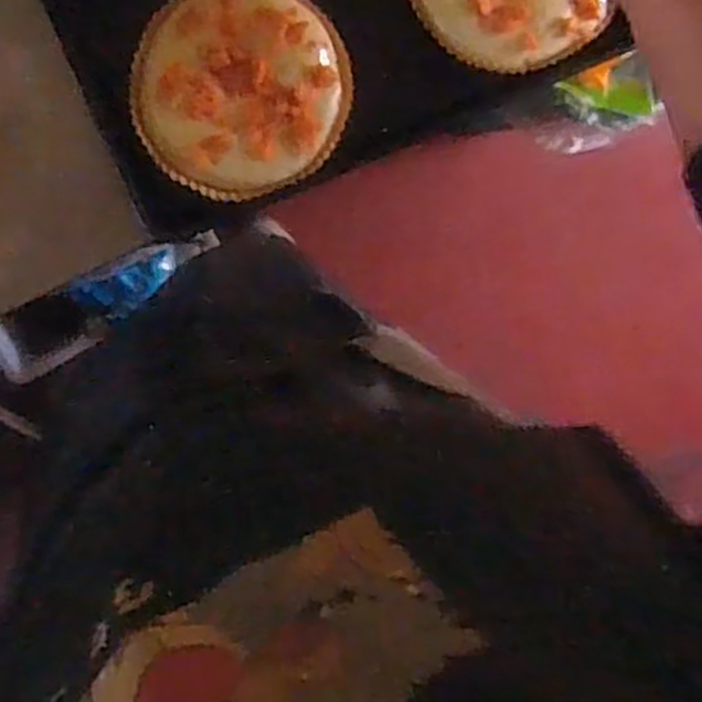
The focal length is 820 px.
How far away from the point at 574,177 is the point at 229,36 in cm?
74.7

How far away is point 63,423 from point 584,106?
82.0 cm

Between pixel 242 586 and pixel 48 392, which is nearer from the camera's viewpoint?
pixel 242 586

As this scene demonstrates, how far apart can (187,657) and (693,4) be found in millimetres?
381

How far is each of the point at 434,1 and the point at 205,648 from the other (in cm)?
46.1

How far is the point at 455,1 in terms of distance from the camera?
1.856 ft

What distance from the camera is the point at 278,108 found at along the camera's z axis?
0.545 meters

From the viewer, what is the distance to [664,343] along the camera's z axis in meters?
1.202

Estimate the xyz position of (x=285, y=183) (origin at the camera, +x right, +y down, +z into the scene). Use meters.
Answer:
(-0.047, -0.119, 0.568)

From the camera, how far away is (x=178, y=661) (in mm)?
274

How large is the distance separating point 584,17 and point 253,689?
50.9cm

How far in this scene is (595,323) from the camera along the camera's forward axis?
4.122 feet

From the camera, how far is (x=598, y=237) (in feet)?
3.908

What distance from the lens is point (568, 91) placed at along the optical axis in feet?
3.594

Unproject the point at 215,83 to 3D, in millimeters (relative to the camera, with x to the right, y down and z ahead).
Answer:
(-93, -184, 537)

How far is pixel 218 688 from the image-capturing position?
0.263 m

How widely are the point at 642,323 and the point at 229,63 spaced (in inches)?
33.07

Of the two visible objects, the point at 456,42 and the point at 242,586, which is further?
the point at 456,42

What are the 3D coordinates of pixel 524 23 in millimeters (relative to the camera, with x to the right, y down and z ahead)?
(123, -233, 573)

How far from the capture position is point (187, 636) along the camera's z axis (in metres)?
0.281
